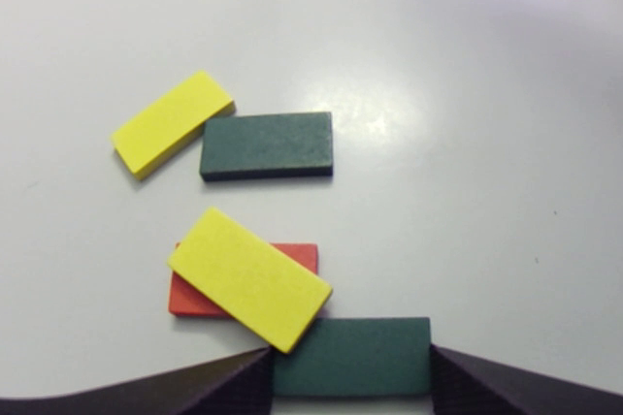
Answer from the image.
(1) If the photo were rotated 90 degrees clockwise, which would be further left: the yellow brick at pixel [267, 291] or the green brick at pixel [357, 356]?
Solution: the green brick
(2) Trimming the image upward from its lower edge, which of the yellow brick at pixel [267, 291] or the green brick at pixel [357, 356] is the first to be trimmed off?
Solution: the green brick
